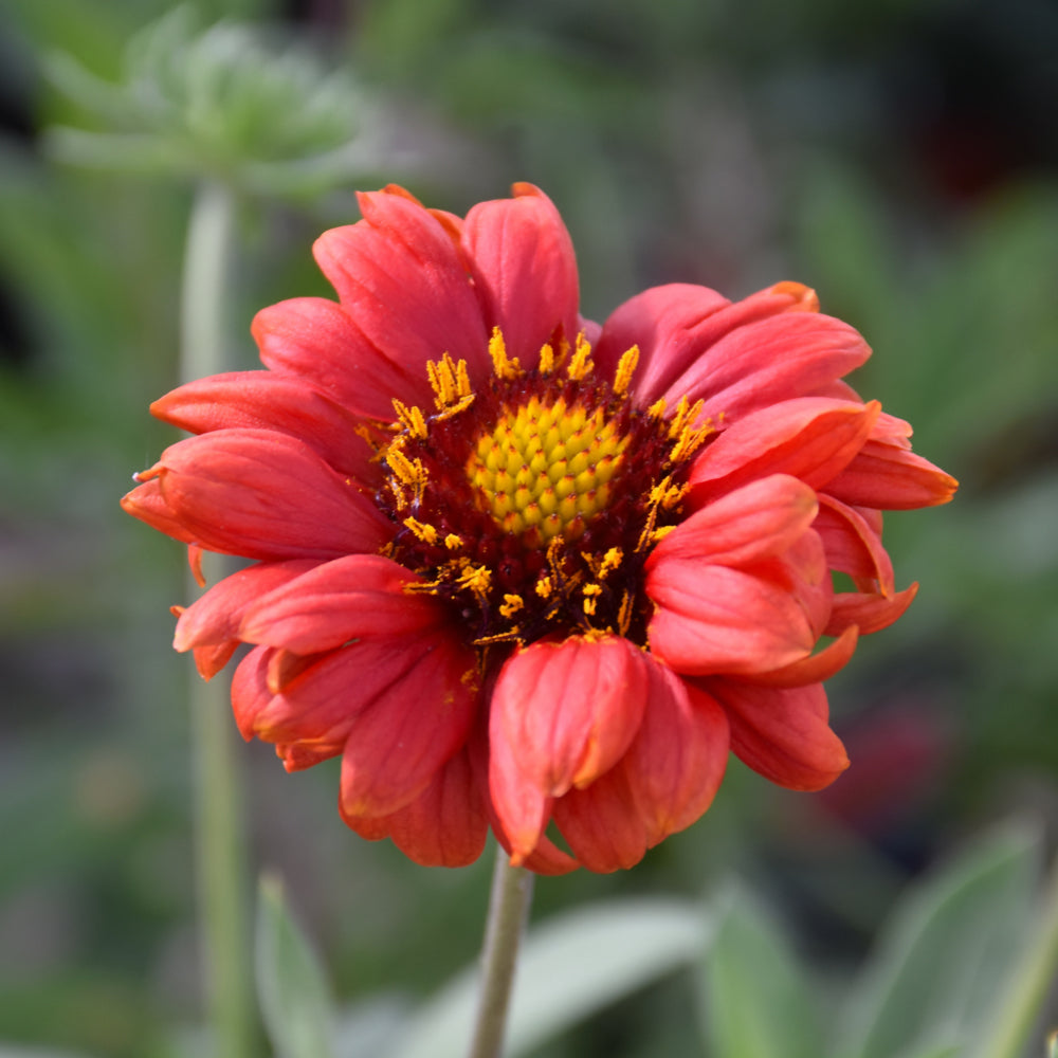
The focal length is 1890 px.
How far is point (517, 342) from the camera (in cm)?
18.2
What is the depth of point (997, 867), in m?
0.220
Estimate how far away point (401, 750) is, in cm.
15.1
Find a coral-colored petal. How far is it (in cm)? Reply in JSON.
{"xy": [267, 497], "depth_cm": 15.8}
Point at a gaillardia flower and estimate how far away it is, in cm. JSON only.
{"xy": [536, 533], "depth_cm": 17.4}
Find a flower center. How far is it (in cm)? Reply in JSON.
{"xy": [536, 494], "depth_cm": 17.5}
